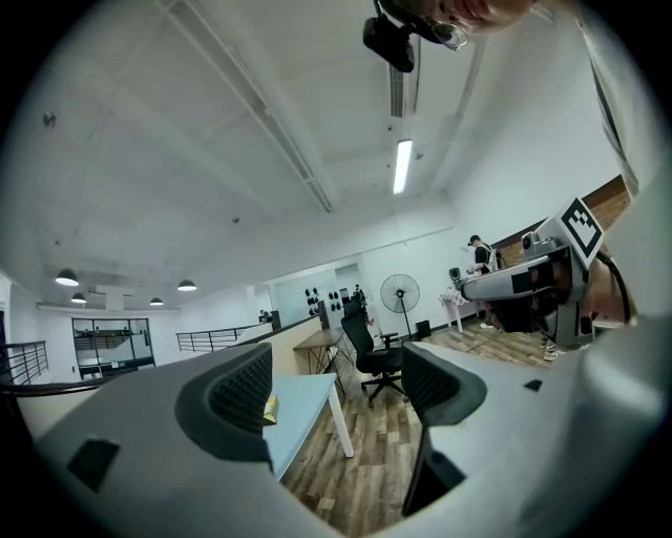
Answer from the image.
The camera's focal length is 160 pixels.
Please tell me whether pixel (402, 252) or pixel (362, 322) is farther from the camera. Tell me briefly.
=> Of pixel (402, 252) and pixel (362, 322), the one with the larger depth is pixel (402, 252).
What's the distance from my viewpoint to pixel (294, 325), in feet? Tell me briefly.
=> The distance from the camera to pixel (294, 325) is 7.4 ft.
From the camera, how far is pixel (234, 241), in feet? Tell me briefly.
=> The depth of pixel (234, 241) is 14.7 ft.
